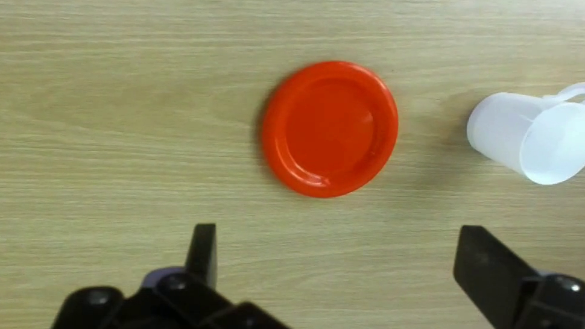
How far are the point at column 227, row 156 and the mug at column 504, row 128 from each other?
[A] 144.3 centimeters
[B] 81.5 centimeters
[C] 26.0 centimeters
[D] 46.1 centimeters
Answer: C
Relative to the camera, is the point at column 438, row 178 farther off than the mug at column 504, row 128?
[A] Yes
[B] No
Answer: A
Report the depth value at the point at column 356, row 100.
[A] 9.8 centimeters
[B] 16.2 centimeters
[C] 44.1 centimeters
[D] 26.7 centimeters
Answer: C
